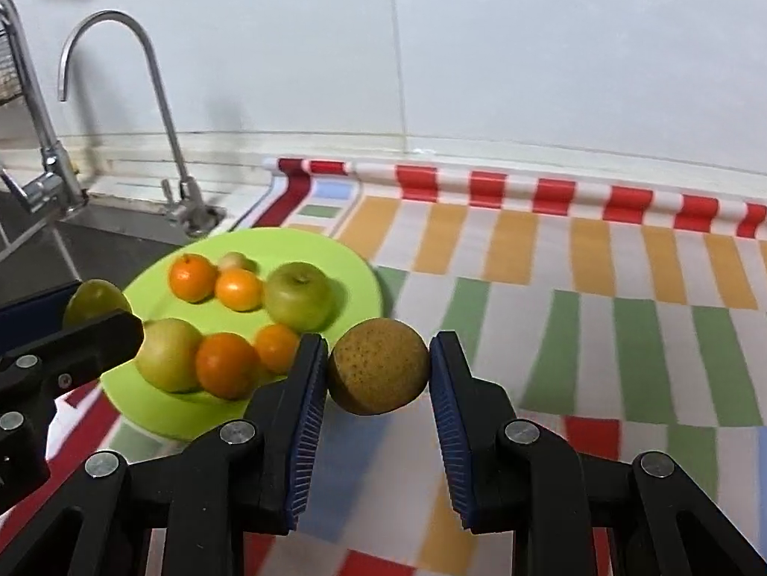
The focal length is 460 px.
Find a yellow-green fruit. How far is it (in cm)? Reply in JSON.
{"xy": [168, 354], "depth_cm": 25.9}
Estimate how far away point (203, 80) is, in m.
0.502
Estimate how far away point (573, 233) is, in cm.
39.6
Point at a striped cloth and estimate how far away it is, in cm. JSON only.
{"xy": [633, 306], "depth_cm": 31.0}
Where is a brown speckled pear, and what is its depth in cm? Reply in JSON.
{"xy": [379, 374], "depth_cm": 10.2}
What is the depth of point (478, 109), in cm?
41.9
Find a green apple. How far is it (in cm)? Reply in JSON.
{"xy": [299, 296], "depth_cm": 29.8}
